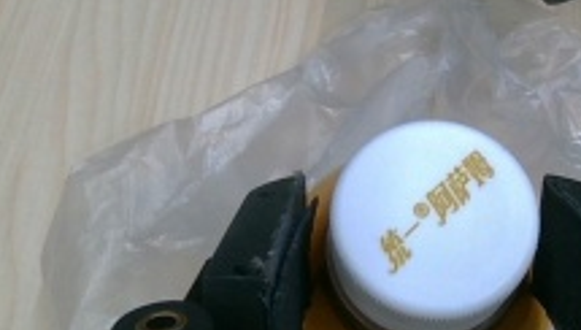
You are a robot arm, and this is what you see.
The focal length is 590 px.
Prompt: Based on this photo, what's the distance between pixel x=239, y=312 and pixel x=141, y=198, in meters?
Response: About 0.153 m

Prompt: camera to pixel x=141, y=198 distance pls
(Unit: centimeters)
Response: About 21.7 cm

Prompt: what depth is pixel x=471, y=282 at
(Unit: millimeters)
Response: About 74 mm

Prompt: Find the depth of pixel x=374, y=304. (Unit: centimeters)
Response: About 7.7 cm

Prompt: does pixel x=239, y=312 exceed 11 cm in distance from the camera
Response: No

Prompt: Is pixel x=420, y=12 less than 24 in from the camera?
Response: Yes

